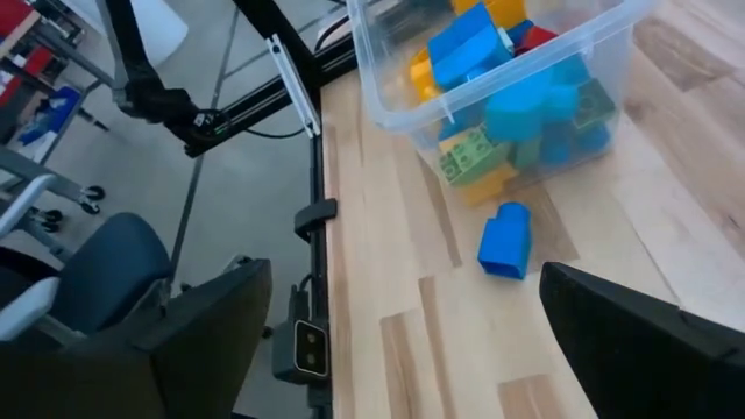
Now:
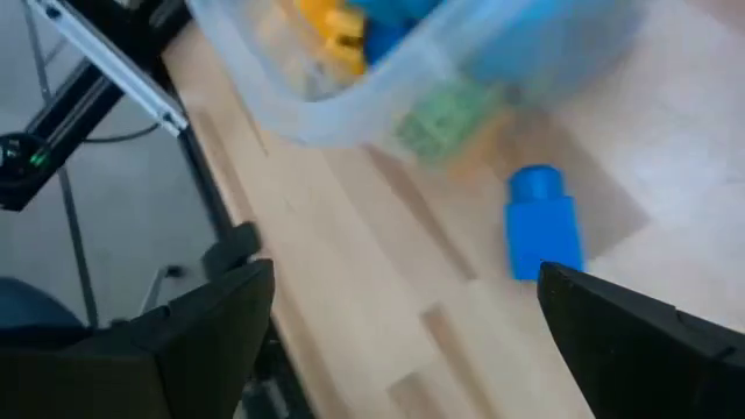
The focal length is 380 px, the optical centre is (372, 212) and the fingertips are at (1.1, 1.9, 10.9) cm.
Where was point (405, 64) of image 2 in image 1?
[432, 105]
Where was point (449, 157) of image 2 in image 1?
[466, 184]
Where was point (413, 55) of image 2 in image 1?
[436, 102]
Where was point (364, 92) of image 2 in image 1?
[412, 112]
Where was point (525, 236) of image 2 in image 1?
[492, 239]
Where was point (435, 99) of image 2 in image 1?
[465, 144]
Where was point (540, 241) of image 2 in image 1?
[501, 248]
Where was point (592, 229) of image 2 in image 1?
[537, 251]
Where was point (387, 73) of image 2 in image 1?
[424, 107]
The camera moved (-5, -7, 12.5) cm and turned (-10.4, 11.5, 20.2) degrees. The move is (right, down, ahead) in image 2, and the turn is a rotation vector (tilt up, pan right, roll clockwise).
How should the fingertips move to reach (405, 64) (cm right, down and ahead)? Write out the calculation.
Match in image 1: (432, 105)
Lens distortion: small
Corrected for the turn = (432, 105) rotated by (10.4, -11.5, -20.2) degrees = (302, 25)
Shift in x = 302 - 405 = -103 px
Pixels from centre = 302 - 372 = -70 px
Depth = (focal length * move right - pixels from centre * move ahead) / shift = (380 * (-5) - (-70) * 12.5) / (-103) = (-1900 - (-875)) / (-103) = -1025 / (-103) = 10.0 cm
Right of the camera = (x - centre x) * depth / focal length = (405 - 372) * 10.0 / 380 = 0.9 cm
Down from the camera = (y - centre y) * depth / focal length = (64 - 212) * 10.0 / 380 = -3.9 cm
From the fingertips = (right, down, depth) - fingertips = (0.9, -3.9, 10.0) - (1.1, 1.9, 10.9) = (-0.2, -5.8, -0.9) cm
If I closed now, would that point be between the fingertips? no
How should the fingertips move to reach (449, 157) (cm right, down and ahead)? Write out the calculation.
Match in image 1: (466, 184)
Lens distortion: small
Corrected for the turn = (466, 184) rotated by (10.4, -11.5, -20.2) degrees = (364, 98)
Shift in x = 364 - 449 = -85 px
Pixels from centre = 364 - 372 = -8 px
Depth = (focal length * move right - pixels from centre * move ahead) / shift = (380 * (-5) - (-8) * 12.5) / (-85) = (-1900 - (-100)) / (-85) = -1800 / (-85) = 21.2 cm
Right of the camera = (x - centre x) * depth / focal length = (449 - 372) * 21.2 / 380 = 4.3 cm
Down from the camera = (y - centre y) * depth / focal length = (157 - 212) * 21.2 / 380 = -3.1 cm
From the fingertips = (right, down, depth) - fingertips = (4.3, -3.1, 21.2) - (1.1, 1.9, 10.9) = (3.2, -5.0, 10.3) cm
If I closed now, would that point be between the fingertips? no
